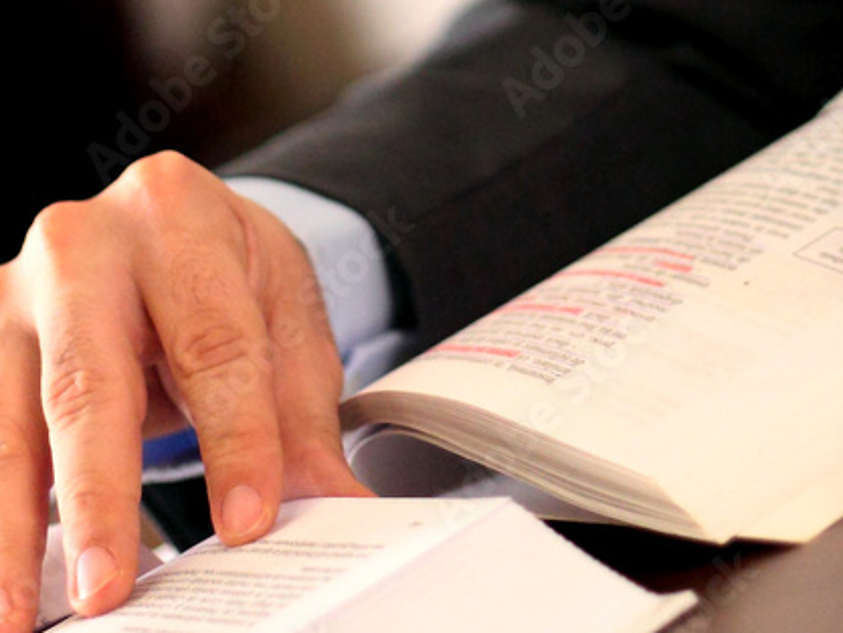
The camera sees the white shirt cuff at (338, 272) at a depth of 30.4 in.
